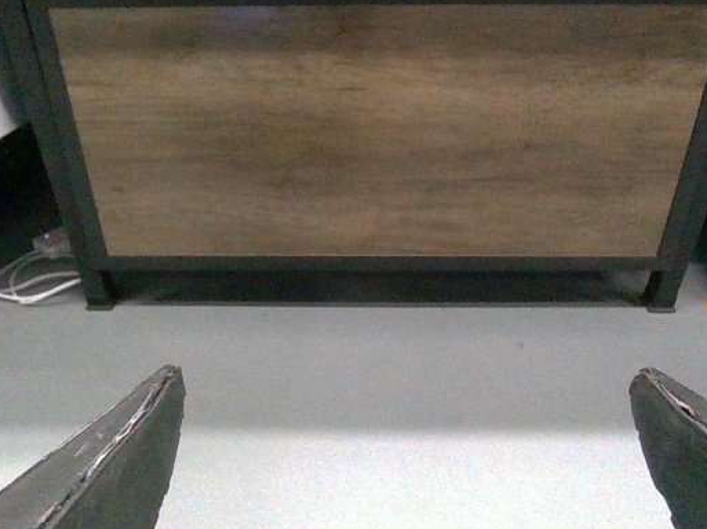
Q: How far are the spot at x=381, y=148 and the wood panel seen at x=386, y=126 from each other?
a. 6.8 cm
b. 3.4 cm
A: b
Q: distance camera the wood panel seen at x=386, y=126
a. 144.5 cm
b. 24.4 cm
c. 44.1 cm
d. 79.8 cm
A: d
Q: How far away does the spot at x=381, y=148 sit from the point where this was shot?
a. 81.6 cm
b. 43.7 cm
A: a
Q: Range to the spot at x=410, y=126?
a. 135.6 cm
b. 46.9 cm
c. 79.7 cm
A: c
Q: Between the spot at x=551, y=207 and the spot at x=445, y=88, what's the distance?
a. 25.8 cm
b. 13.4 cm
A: a
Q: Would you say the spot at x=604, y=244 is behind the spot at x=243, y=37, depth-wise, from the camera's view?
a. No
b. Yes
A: b
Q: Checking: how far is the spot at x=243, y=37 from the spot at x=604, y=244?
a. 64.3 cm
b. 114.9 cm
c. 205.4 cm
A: a
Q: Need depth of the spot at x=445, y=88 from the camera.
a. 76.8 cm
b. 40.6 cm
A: a
